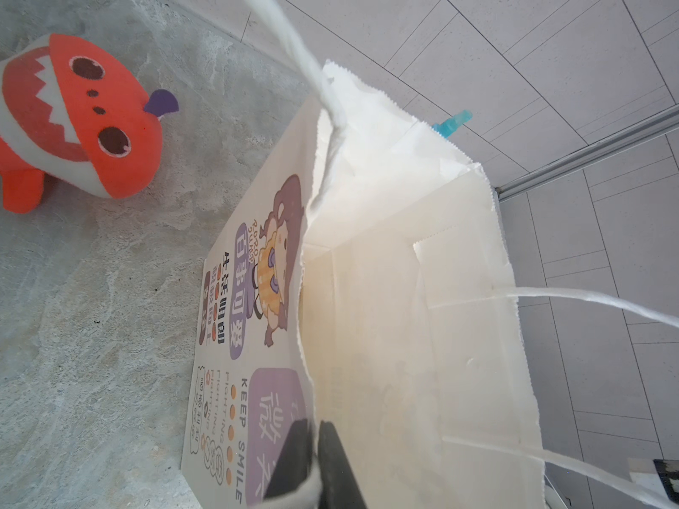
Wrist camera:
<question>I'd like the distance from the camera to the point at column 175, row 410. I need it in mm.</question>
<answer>271 millimeters</answer>
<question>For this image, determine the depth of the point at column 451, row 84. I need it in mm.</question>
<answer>605 millimeters</answer>
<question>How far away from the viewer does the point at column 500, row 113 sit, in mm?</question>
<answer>671 millimeters</answer>
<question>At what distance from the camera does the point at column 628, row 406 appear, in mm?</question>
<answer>655 millimeters</answer>
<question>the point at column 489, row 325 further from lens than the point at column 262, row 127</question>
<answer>Nope</answer>
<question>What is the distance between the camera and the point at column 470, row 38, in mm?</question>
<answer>530 millimeters</answer>
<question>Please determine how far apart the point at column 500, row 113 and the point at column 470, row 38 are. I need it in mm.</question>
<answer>199 millimeters</answer>
